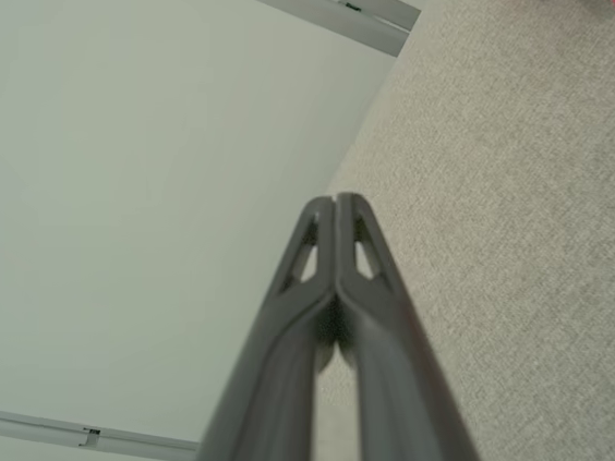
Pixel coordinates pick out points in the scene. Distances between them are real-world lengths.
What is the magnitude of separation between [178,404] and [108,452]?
0.673 feet

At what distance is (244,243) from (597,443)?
77.7 centimetres

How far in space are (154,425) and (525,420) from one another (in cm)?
114.5

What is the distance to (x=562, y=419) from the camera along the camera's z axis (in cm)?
18.8

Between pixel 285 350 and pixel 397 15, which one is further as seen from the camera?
pixel 397 15

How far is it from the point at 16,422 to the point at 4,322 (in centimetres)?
28.6

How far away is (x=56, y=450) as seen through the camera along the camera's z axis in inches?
47.66

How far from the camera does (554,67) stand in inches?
8.94

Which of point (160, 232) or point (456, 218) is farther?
point (160, 232)

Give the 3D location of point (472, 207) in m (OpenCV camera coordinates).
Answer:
(0.080, -0.011, 0.258)

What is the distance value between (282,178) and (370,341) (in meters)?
0.785

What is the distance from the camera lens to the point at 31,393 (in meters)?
1.120

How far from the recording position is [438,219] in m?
0.284

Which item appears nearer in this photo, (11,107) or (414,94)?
(414,94)

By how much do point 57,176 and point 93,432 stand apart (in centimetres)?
64.2

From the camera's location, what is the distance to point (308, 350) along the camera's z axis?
0.245 ft

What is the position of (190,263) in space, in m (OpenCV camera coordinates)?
(-0.199, 0.055, 0.948)

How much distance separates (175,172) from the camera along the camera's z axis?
838 mm

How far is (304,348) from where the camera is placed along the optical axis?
0.244 feet

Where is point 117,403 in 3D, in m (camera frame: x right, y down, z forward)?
(-0.389, 0.354, 1.162)

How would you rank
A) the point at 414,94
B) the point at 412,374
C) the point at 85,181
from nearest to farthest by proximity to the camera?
the point at 412,374 → the point at 414,94 → the point at 85,181

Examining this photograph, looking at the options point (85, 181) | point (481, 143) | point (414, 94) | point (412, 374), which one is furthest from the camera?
point (85, 181)

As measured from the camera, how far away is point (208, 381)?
3.715 feet
